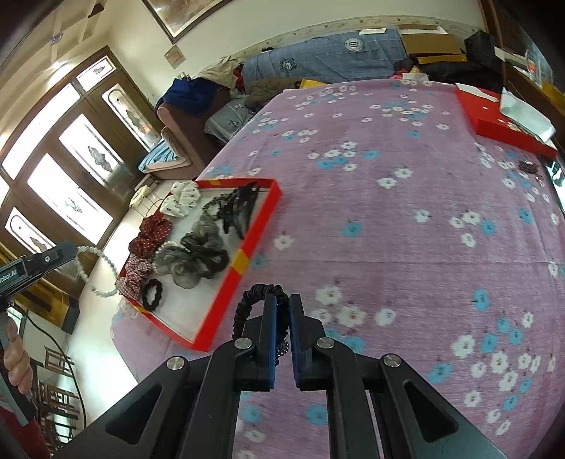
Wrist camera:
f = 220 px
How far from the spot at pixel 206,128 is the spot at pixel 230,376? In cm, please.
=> 196.1 centimeters.
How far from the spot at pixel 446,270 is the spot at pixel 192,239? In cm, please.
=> 32.6 centimeters.
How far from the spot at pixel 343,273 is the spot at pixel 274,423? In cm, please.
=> 17.8 centimeters.
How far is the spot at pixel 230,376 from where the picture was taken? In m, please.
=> 0.061 meters.
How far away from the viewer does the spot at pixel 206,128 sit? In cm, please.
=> 160.9 centimeters.
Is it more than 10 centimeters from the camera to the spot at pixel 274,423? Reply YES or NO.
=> YES.
